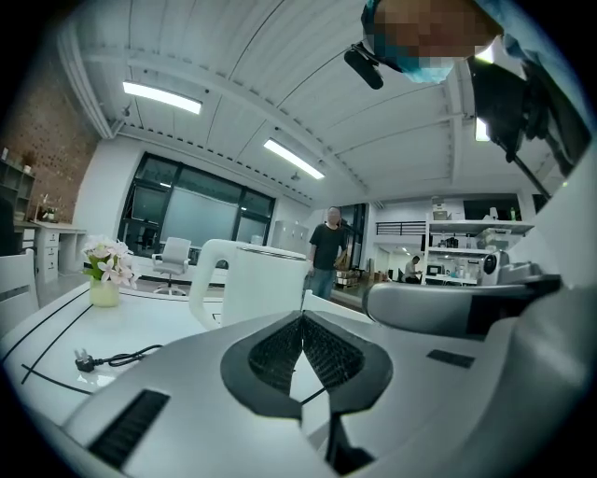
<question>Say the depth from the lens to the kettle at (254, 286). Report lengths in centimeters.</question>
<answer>I'd say 17.9 cm.</answer>
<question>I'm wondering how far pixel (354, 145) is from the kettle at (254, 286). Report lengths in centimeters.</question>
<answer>About 253.3 cm.</answer>
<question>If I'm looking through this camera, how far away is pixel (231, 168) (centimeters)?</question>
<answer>284.9 cm, roughly.</answer>
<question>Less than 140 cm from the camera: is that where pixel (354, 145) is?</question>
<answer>No</answer>
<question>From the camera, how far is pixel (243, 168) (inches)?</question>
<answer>Estimated at 119.3 in.</answer>
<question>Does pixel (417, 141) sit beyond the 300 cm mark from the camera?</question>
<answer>No</answer>
